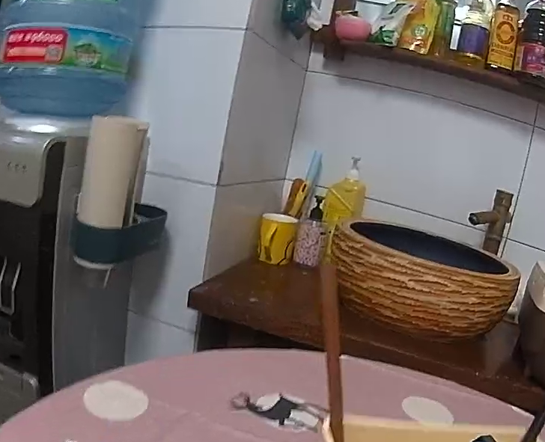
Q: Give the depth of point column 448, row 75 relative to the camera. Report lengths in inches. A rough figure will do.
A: I'd say 42 in.
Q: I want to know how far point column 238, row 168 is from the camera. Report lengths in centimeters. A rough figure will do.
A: Somewhere near 92 cm.
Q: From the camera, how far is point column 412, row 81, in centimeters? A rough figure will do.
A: Maybe 109 cm.
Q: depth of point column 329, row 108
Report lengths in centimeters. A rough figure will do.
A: I'd say 116 cm.
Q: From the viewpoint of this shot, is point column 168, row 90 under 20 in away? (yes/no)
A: no
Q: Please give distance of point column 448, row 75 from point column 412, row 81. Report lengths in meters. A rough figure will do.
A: Straight line: 0.09 m.
